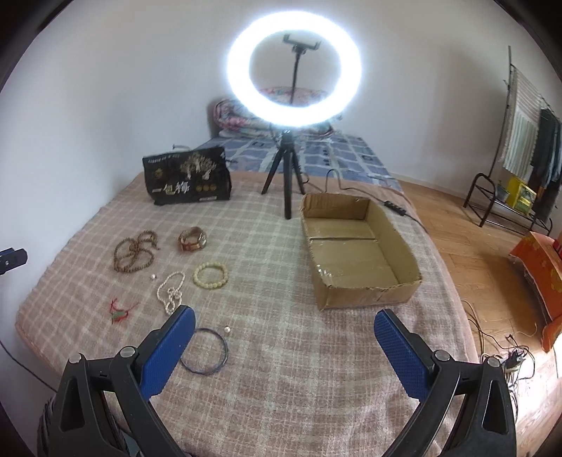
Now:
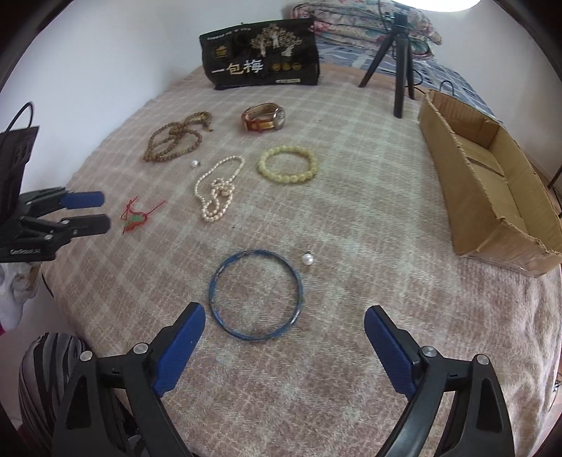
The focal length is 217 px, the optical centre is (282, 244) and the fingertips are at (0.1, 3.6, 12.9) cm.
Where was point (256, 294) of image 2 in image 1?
[204, 350]
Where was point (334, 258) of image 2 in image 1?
[241, 327]
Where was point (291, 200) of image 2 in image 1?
[215, 298]
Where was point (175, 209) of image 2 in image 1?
[147, 307]
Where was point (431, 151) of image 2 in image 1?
[306, 244]
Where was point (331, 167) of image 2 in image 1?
[236, 274]
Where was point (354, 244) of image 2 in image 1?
[251, 317]
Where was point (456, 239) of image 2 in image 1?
[318, 301]
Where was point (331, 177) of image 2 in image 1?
[236, 281]
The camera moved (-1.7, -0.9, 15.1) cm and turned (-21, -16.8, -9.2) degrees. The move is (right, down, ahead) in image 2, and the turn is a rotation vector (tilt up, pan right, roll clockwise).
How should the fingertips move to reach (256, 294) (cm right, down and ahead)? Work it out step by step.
Same point in image 1: (204, 350)
Lens distortion: too large to triangulate
Estimated depth ≈ 15.3 cm
Right of the camera = (x - centre x) × depth / focal length = (256 - 282) × 15.3 / 217 = -1.8 cm
Down from the camera = (y - centre y) × depth / focal length = (294 - 244) × 15.3 / 217 = 3.5 cm
From the fingertips = (right, down, depth) - fingertips = (-1.8, 3.5, 15.3) - (0.1, 3.6, 12.9) = (-1.9, -0.1, 2.4) cm
If I closed now, would that point be between the fingertips? no
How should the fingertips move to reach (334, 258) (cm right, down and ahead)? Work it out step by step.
Same point in image 1: (241, 327)
Lens distortion: too large to triangulate
Estimated depth ≈ 16.1 cm
Right of the camera = (x - centre x) × depth / focal length = (334 - 282) × 16.1 / 217 = 3.9 cm
Down from the camera = (y - centre y) × depth / focal length = (258 - 244) × 16.1 / 217 = 1.0 cm
From the fingertips = (right, down, depth) - fingertips = (3.9, 1.0, 16.1) - (0.1, 3.6, 12.9) = (3.8, -2.6, 3.2) cm
If I closed now, would that point be between the fingertips? no
